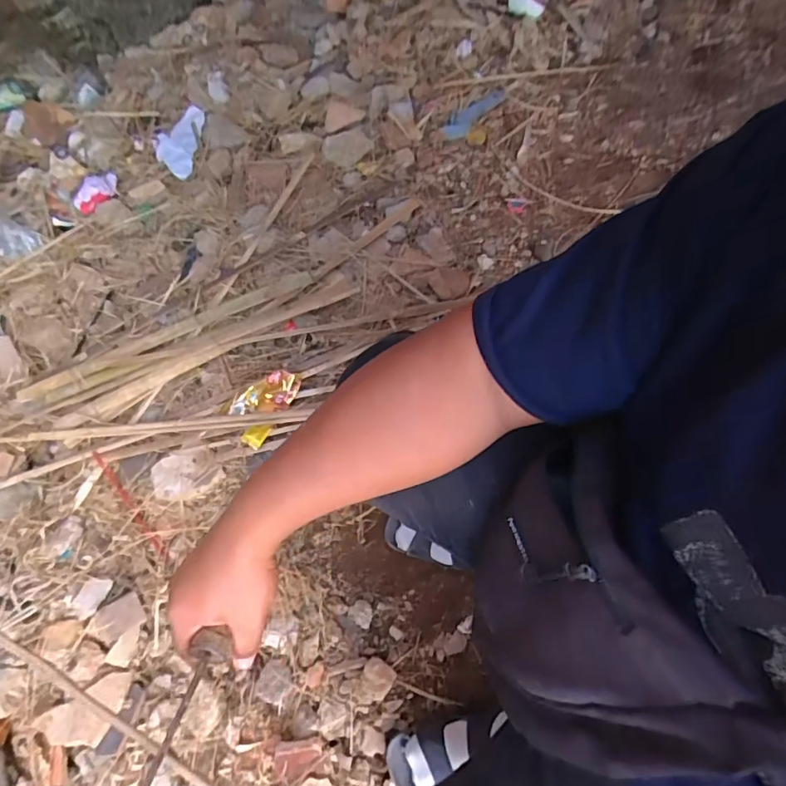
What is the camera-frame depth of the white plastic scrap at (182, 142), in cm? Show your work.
Opposite edges: (192, 105), (173, 176)
Actual size across the view ≈ 16.7 cm
Size in pixels = √((192 - 173)² + (176 - 105)²) = 73 px
Focal length ≈ 500 px
Depth = focal length · actual size / size in pixels = 500 · 16.7 / 73 = 114.4 cm
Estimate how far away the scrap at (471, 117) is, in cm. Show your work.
Opposite edges: (445, 140), (498, 90)
Actual size across the view ≈ 16.1 cm
Size in pixels = √((498 - 445)² + (140 - 90)²) = 73 px
Depth = focal length · actual size / size in pixels = 500 · 16.1 / 73 = 110.3 cm
